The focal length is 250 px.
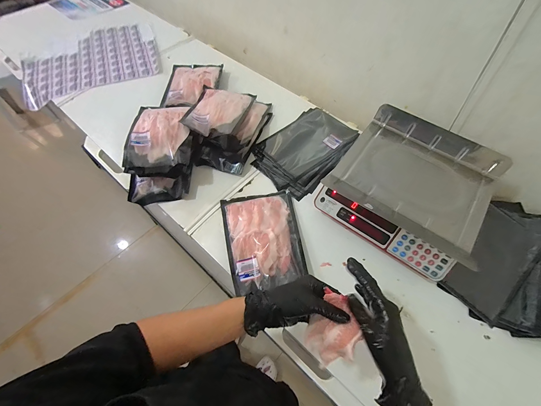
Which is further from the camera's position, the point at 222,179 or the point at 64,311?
the point at 64,311

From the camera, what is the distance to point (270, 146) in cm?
80.8

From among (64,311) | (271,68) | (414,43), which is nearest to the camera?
(414,43)

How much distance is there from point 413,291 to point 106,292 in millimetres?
1738

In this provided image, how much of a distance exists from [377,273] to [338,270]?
0.098 metres

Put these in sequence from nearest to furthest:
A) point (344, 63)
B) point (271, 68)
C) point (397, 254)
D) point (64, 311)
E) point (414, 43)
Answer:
1. point (397, 254)
2. point (414, 43)
3. point (344, 63)
4. point (271, 68)
5. point (64, 311)

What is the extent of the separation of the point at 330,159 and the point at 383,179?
0.652ft

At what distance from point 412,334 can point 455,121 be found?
57.0cm

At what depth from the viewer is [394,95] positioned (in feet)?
2.565

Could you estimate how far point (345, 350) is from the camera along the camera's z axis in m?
0.361

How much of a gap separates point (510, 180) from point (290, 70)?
0.828 m

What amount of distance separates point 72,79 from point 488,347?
5.131 feet

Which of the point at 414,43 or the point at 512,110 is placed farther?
the point at 414,43

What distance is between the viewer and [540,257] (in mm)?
604

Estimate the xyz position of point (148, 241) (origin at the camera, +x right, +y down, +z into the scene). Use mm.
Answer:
(-847, 270, 1705)

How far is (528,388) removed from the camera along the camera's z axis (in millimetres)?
487

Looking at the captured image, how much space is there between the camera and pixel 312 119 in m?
0.877

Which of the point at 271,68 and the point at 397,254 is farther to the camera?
the point at 271,68

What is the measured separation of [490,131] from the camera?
0.657m

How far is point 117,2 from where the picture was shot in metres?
1.256

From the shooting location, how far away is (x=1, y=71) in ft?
6.097

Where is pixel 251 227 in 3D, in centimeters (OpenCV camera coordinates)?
(-5.0, 6.3, 63.7)

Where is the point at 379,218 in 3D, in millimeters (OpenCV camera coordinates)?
(271, 38, 609)
